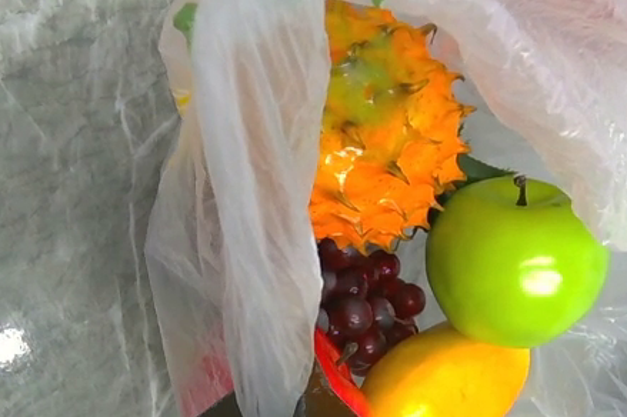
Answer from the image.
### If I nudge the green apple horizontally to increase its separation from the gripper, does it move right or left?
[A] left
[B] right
[B]

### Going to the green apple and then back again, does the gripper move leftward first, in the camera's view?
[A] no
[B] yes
[A]

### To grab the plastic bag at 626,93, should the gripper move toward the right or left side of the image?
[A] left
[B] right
[B]

